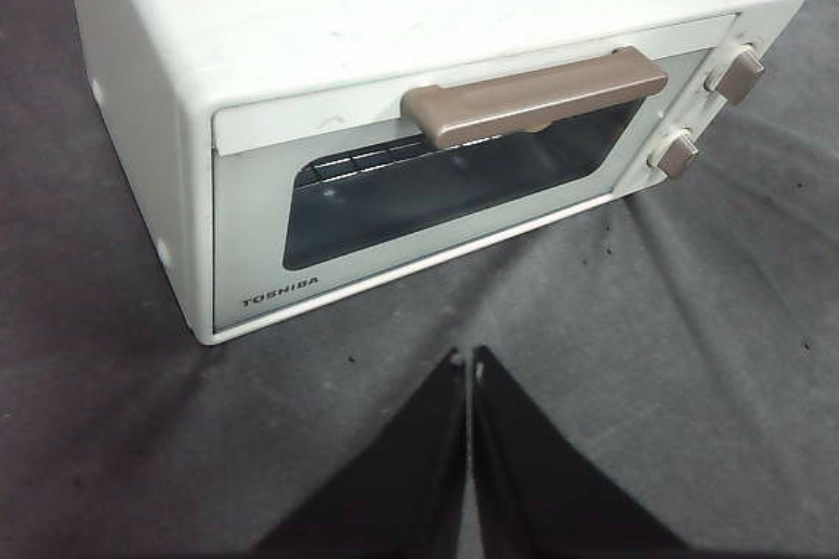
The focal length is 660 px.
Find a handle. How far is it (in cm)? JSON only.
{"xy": [461, 115], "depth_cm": 26.3}
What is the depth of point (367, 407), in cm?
38.2
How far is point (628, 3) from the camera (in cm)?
33.1
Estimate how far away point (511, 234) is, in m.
0.47
